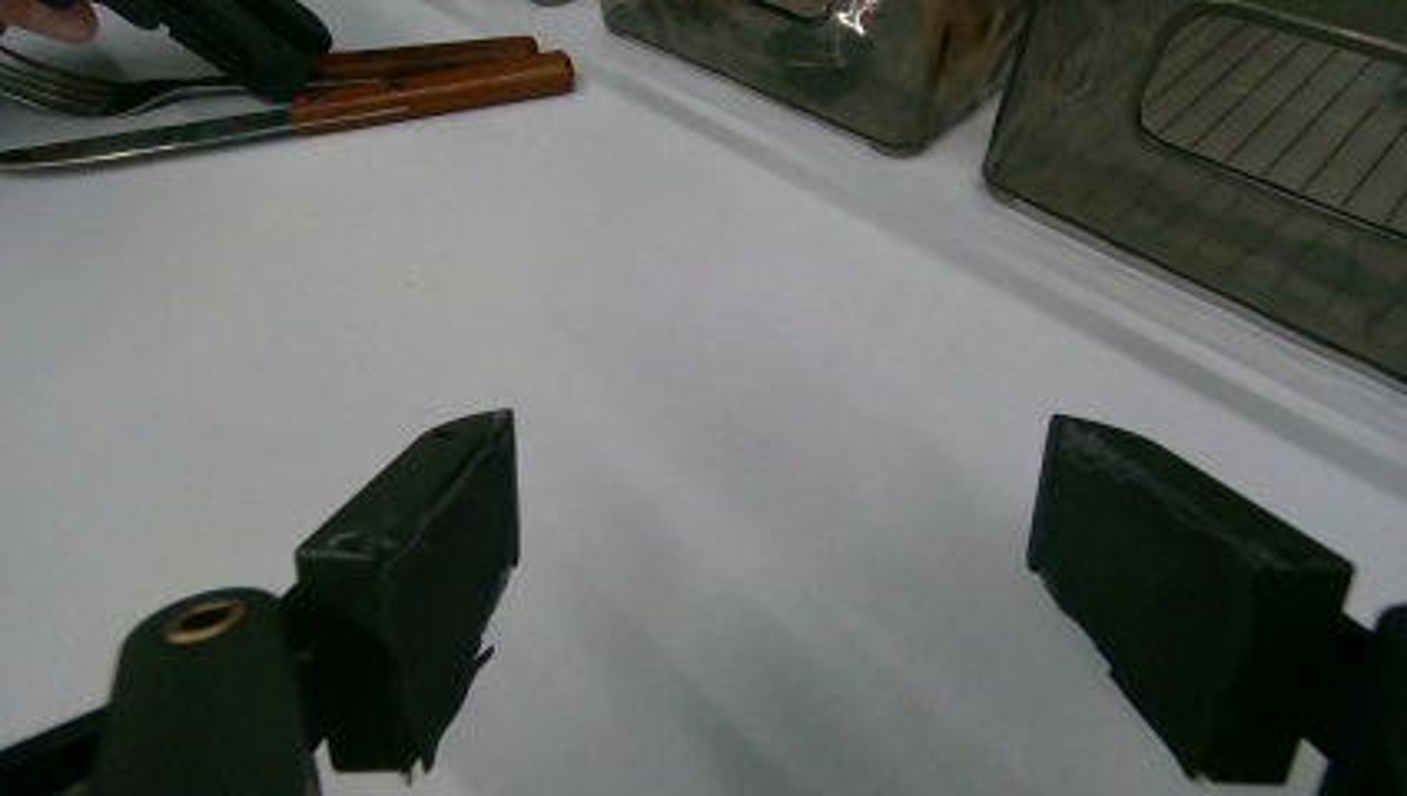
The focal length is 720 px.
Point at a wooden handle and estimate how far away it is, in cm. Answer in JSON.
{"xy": [340, 107], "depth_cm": 24.6}
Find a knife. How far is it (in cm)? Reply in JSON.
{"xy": [535, 74], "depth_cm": 25.1}
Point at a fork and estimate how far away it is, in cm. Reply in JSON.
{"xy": [38, 84], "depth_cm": 27.7}
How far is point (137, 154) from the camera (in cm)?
24.4
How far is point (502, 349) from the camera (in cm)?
18.1
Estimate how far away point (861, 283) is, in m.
0.188
